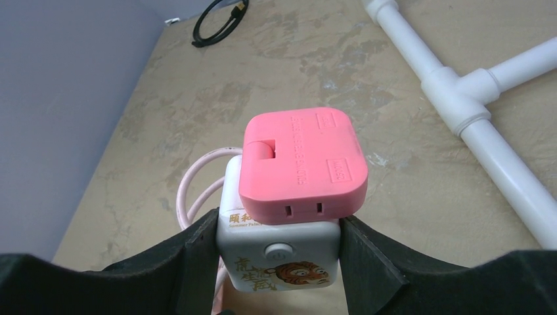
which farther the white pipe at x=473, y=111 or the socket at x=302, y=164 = white pipe
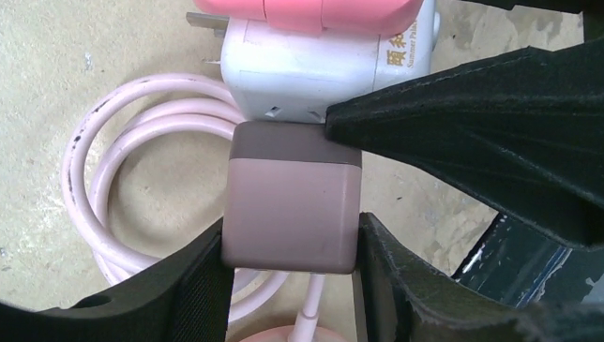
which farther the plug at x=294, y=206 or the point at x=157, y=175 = point at x=157, y=175
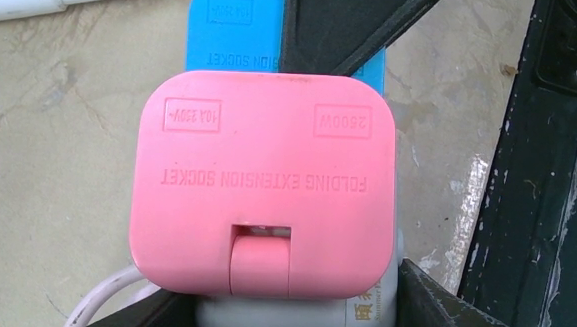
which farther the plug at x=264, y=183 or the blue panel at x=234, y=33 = blue panel
